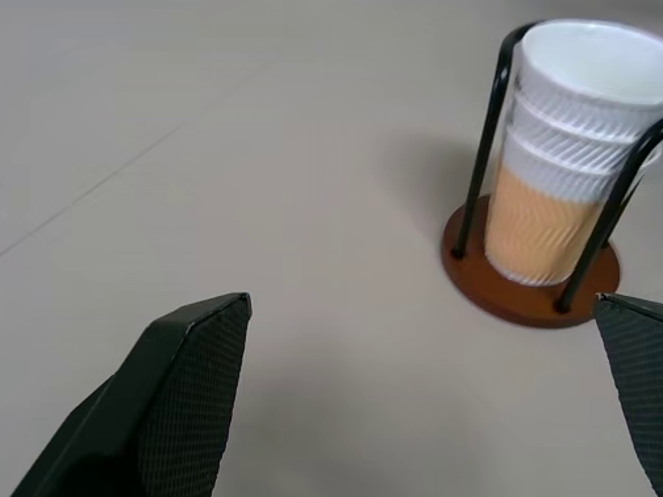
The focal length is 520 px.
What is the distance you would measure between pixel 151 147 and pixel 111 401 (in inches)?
13.86

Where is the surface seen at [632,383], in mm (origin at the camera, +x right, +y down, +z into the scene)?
(52, 23, 85)

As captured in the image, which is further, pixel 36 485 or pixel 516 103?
pixel 516 103

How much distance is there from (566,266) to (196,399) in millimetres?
244

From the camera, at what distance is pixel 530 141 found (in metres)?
0.231

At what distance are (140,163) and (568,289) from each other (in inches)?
11.52

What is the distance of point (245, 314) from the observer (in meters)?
0.102

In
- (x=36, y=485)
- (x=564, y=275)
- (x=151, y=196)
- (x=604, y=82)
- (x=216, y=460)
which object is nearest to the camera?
(x=36, y=485)

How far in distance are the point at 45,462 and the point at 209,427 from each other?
0.025 meters

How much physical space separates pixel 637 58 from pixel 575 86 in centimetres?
4.7

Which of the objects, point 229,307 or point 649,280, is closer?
point 229,307

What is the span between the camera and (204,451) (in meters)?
0.077

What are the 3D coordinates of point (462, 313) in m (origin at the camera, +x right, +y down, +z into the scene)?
(0.071, 0.036, 0.278)

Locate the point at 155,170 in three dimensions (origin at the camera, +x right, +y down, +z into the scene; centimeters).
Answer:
(-12.1, -5.4, 36.9)

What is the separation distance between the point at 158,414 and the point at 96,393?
12 millimetres

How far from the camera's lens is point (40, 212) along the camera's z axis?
34.2 centimetres

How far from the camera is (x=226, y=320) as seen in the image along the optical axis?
91 mm

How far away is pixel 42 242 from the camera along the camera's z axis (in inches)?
12.69

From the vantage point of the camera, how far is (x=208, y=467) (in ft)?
0.258

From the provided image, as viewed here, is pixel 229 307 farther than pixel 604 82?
No

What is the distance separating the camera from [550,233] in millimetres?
254

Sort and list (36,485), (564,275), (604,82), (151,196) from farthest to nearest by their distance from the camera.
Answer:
(151,196) → (564,275) → (604,82) → (36,485)

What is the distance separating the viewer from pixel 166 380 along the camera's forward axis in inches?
2.61
